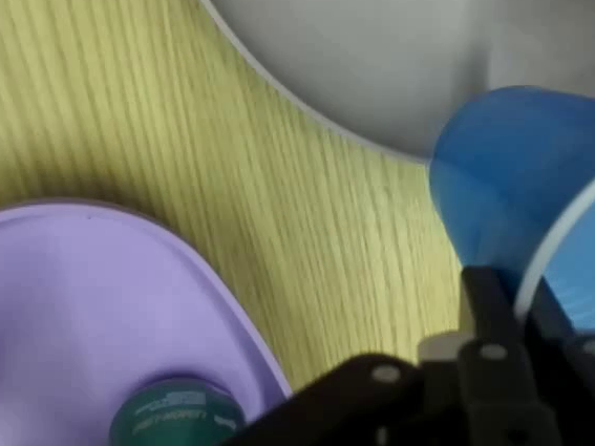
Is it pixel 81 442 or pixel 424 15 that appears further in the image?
pixel 81 442

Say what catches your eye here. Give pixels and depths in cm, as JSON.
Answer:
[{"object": "metal Sprite can", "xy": [167, 434], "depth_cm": 29.6}, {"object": "rounded lavender tray", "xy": [94, 277], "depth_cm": 30.1}]

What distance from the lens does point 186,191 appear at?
0.978 feet

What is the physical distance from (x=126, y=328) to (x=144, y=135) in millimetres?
79

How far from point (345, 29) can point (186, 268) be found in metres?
0.11

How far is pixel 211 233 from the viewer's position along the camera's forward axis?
30.7 cm

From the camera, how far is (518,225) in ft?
0.51

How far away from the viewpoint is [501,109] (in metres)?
0.21

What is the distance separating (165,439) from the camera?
294 millimetres

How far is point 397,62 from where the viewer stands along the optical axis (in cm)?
28.4

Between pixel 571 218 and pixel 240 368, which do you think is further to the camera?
pixel 240 368

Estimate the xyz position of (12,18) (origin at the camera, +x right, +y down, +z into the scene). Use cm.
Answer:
(-9.3, -6.7, 26.4)

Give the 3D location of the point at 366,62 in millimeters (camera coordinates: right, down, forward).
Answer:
(26, -59, 282)

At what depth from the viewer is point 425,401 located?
0.12 m

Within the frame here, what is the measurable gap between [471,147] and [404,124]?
0.09 m

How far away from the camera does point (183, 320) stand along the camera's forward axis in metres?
0.31

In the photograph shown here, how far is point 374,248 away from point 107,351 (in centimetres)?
11.6
